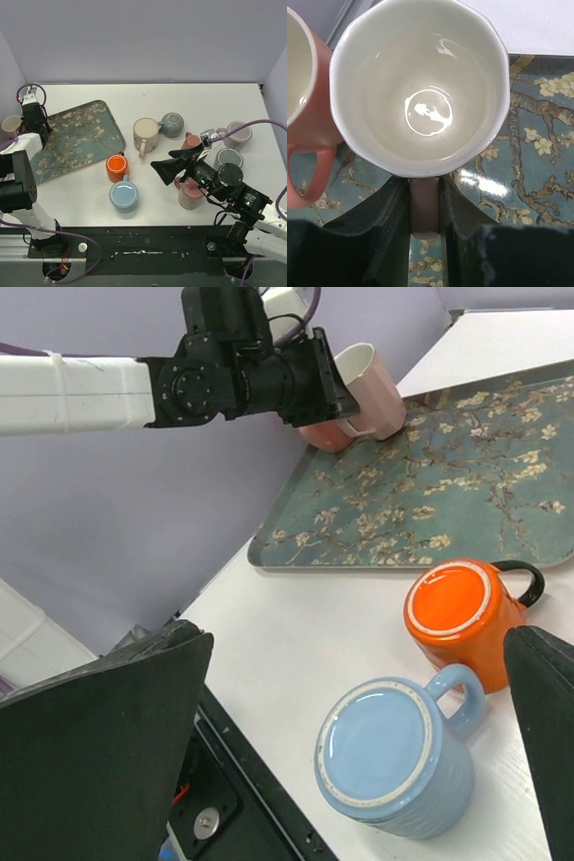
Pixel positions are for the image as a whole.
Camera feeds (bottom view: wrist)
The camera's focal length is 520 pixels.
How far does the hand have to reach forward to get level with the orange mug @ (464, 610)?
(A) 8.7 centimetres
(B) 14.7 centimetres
B

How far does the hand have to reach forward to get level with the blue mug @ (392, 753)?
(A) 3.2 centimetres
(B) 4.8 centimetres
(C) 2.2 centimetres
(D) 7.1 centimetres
B

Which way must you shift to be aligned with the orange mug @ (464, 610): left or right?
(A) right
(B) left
A

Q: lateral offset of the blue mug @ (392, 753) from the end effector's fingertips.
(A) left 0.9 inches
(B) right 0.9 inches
B

